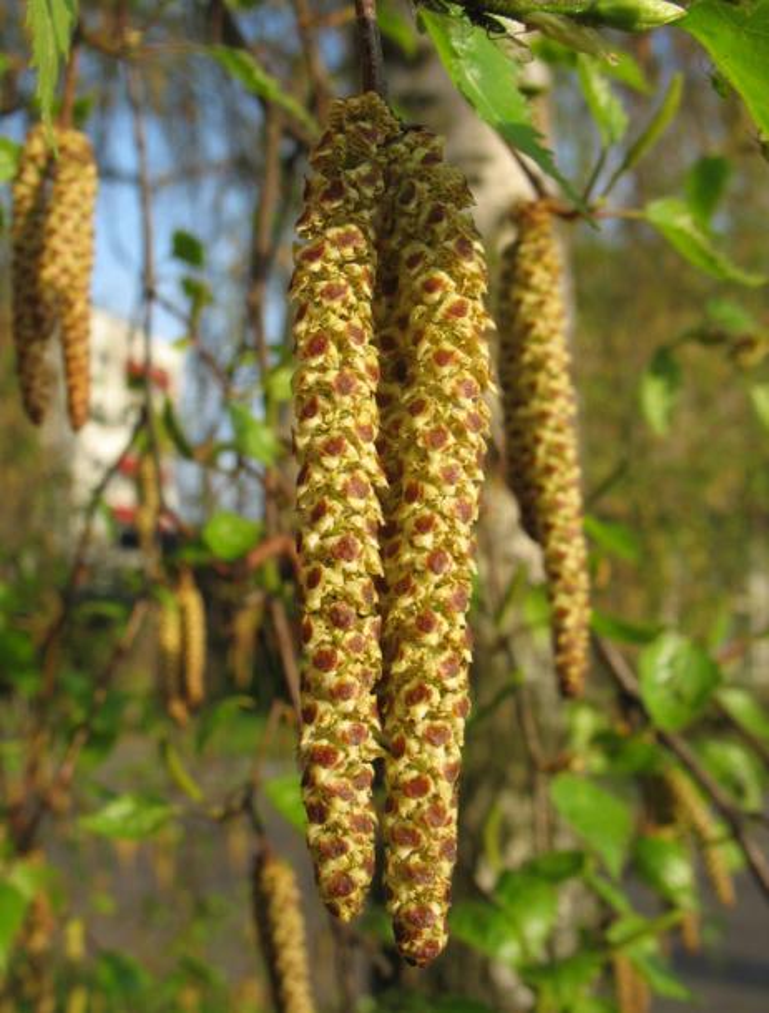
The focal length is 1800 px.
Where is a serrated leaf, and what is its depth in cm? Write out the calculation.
Position in the image: (490, 85)
Edge pixels: (424, 9), (575, 200)
Size in pixels = √((575 - 424)² + (200 - 9)²) = 243 px
Physical size ≈ 1.6 cm
Distance = focal length · physical size / size in pixels = 1800 · 1.6 / 243 = 11.9 cm
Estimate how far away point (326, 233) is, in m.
0.111
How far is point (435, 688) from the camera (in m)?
0.107
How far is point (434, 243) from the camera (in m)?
0.113
